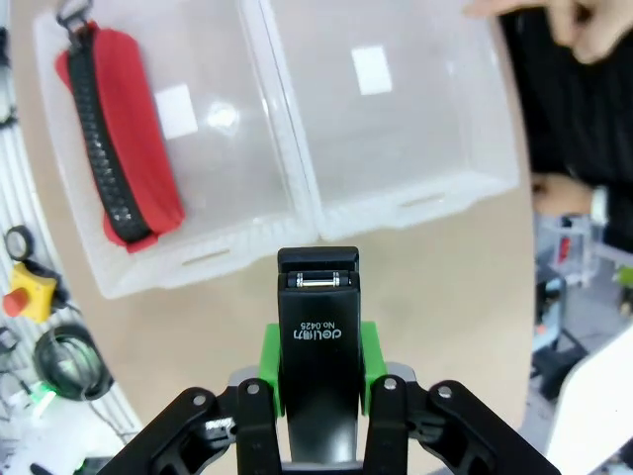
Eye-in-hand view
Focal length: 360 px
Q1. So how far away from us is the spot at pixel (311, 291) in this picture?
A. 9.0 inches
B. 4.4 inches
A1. B.

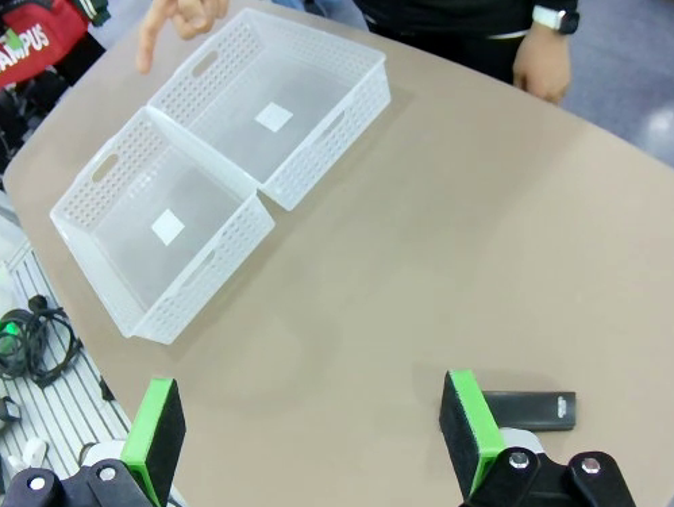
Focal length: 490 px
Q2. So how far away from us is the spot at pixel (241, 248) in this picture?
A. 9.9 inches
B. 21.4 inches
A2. B.

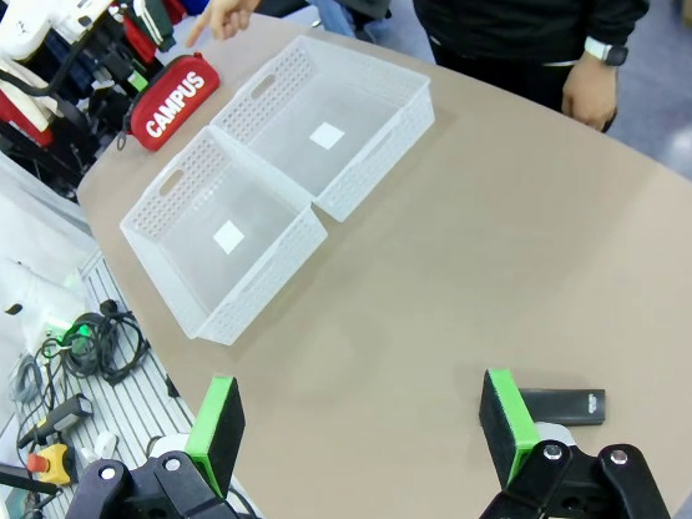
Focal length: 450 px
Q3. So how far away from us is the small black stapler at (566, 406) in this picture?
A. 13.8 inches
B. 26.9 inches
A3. A.

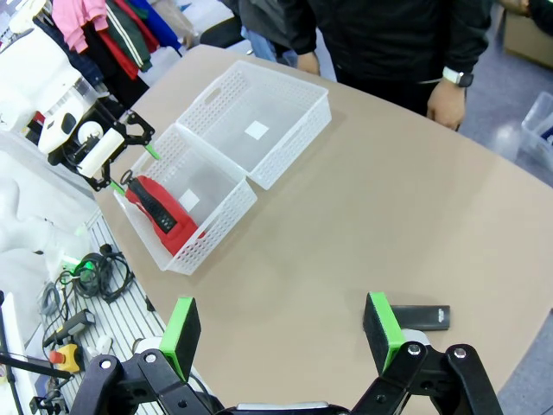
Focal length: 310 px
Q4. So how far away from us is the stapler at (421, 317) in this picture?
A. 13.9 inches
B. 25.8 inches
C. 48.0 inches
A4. A.

